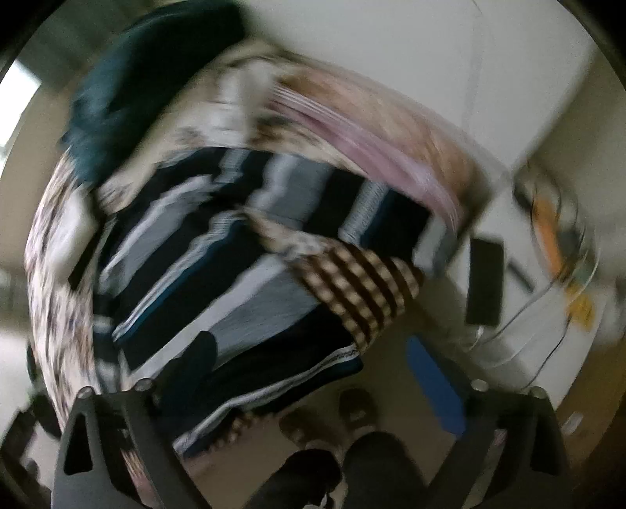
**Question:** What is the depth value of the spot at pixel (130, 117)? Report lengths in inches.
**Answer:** about 16.1 in

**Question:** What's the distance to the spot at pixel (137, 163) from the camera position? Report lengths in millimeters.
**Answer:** about 460 mm

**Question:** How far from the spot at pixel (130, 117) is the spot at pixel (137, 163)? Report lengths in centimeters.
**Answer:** about 13.9 cm

